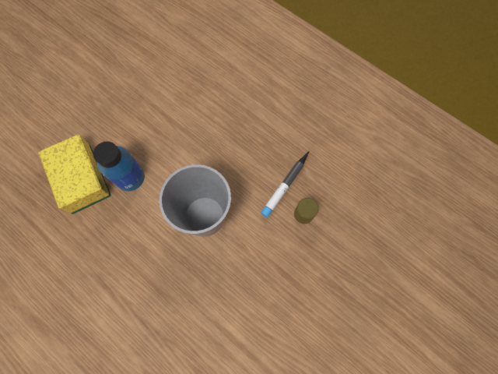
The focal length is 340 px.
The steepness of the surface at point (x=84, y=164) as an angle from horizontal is 1°.
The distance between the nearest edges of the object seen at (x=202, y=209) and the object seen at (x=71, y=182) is 105 mm.
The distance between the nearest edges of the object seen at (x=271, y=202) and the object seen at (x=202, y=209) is 49 mm.
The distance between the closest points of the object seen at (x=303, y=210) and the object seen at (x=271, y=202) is 24 mm.
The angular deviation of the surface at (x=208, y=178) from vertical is 8°.
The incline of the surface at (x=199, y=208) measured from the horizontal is 0°.
